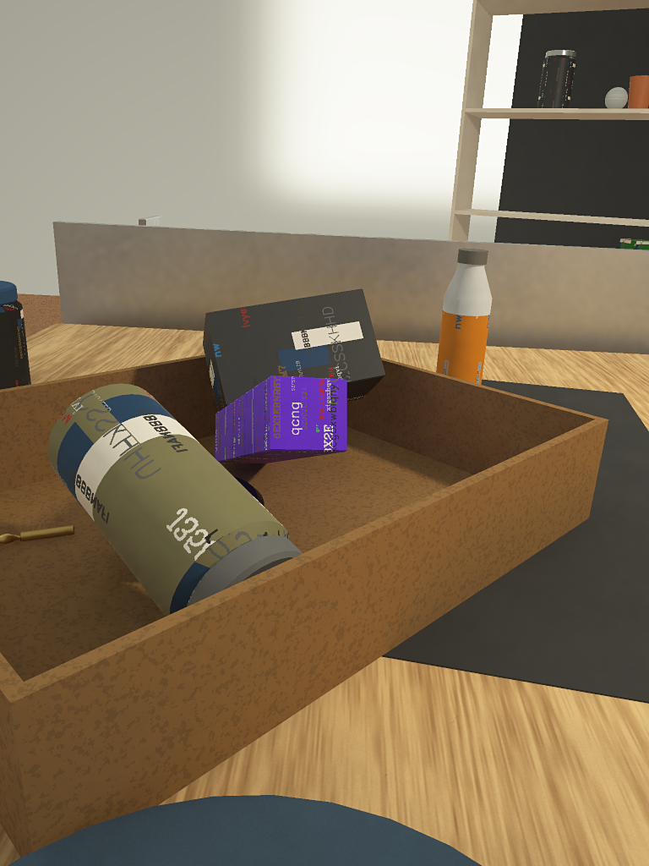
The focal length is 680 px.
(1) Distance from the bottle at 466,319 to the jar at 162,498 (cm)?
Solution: about 47.7 centimeters
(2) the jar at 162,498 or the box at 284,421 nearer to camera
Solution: the jar
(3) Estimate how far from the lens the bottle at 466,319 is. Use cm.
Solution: about 70.4 centimeters
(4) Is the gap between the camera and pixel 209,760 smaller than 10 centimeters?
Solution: no
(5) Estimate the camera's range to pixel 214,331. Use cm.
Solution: about 50.2 centimeters
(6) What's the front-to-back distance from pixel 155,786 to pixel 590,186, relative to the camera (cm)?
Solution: about 424.1 centimeters
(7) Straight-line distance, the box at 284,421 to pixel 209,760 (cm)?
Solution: about 16.4 centimeters
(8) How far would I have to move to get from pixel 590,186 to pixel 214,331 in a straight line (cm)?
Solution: about 465.2 centimeters
